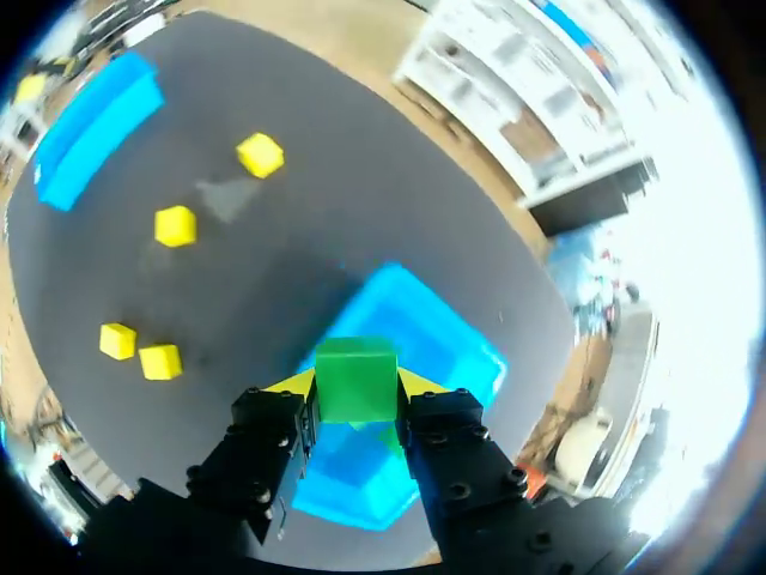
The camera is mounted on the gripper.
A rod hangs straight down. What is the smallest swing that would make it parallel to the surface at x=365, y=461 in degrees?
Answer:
89 degrees.
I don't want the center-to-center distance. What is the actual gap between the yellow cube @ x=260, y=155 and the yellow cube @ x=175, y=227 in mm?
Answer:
73 mm.
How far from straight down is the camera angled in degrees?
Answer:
19 degrees.
